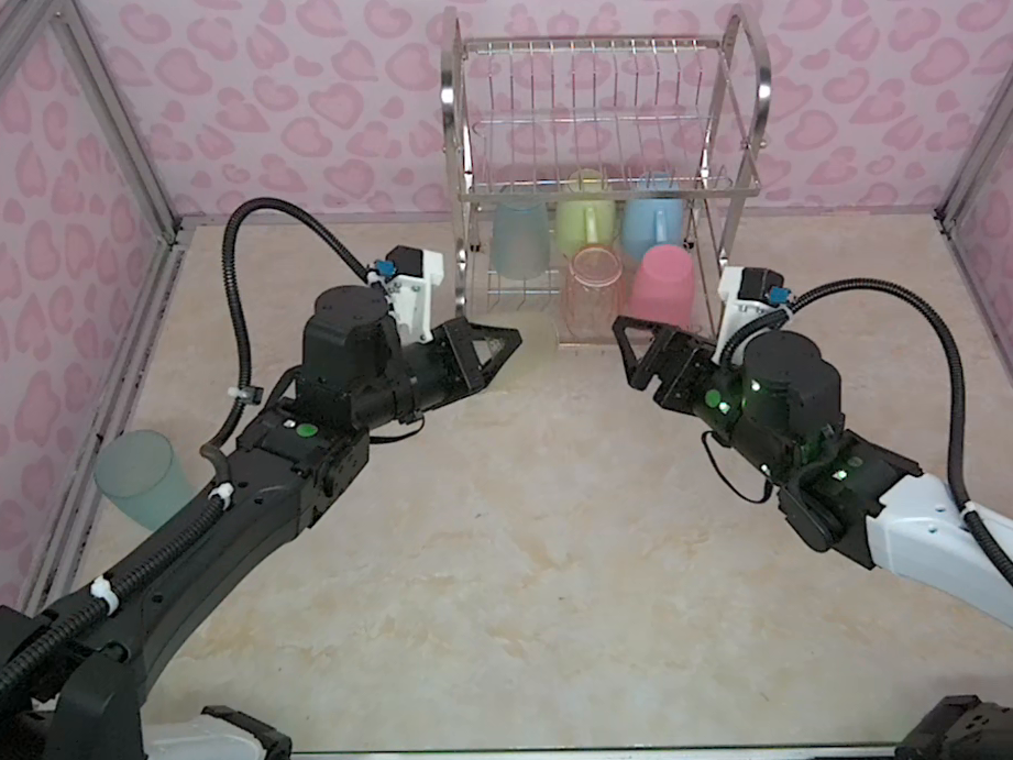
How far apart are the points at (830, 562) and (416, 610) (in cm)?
45.1
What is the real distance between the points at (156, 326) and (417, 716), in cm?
63.3
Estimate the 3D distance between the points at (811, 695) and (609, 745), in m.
0.207
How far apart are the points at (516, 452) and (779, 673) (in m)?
0.363
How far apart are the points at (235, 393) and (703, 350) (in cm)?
39.3
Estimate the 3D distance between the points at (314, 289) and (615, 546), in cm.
54.1
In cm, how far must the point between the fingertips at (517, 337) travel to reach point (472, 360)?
9.1
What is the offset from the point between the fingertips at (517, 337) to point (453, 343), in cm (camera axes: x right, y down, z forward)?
-5.4, 0.0, -9.6
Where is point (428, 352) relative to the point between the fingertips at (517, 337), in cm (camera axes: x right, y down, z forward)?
-7.7, 0.8, -8.0
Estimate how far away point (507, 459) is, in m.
0.980
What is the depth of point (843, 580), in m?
0.884
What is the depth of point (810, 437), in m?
0.613
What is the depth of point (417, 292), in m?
0.742
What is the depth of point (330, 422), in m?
0.645
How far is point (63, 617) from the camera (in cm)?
44.3
